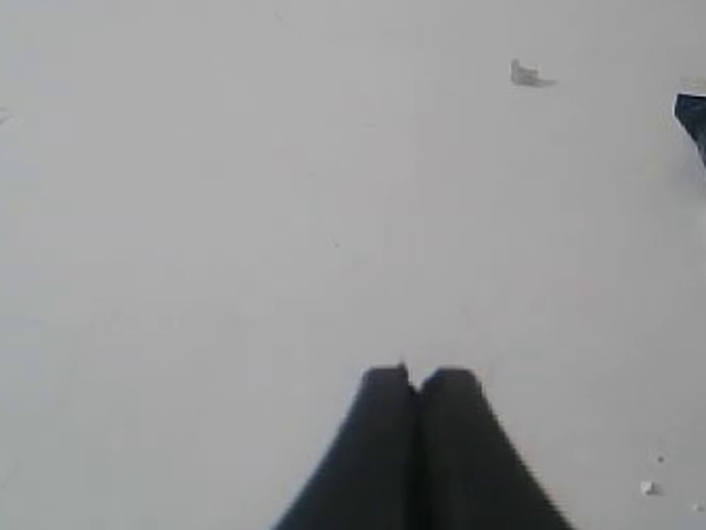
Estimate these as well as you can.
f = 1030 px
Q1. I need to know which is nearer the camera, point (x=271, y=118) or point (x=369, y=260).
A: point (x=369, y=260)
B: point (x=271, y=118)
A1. A: point (x=369, y=260)

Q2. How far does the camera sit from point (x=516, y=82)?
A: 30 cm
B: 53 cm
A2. B: 53 cm

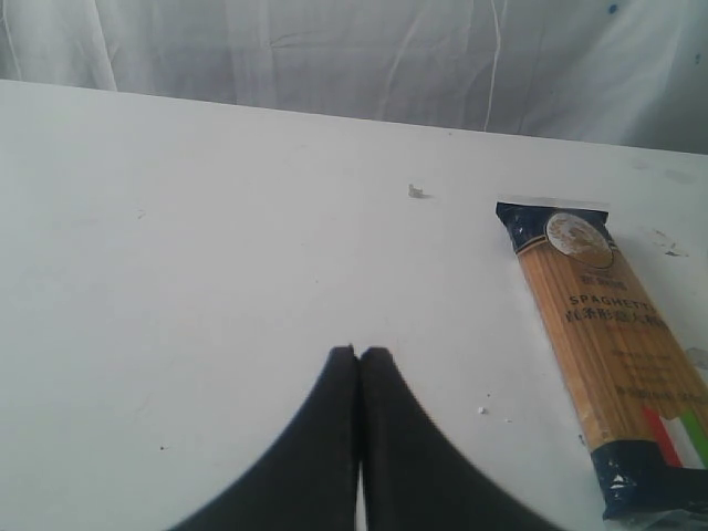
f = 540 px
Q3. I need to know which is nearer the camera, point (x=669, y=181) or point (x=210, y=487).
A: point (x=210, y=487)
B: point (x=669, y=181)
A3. A: point (x=210, y=487)

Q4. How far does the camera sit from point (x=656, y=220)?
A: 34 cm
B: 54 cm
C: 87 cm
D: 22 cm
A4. B: 54 cm

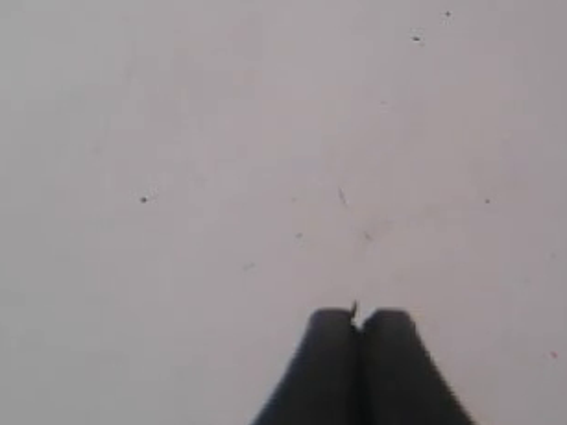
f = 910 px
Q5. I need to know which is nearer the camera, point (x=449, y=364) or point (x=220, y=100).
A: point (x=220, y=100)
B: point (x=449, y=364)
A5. B: point (x=449, y=364)

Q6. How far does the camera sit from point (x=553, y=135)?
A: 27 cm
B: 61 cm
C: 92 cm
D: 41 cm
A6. A: 27 cm

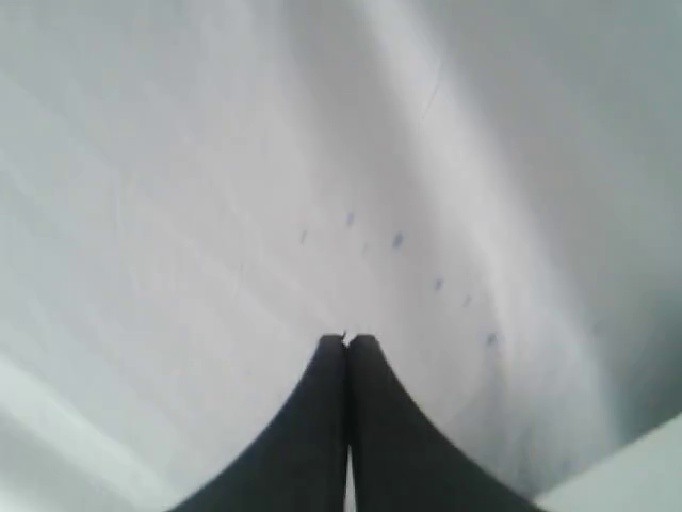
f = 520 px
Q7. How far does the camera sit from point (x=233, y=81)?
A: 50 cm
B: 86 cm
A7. A: 50 cm

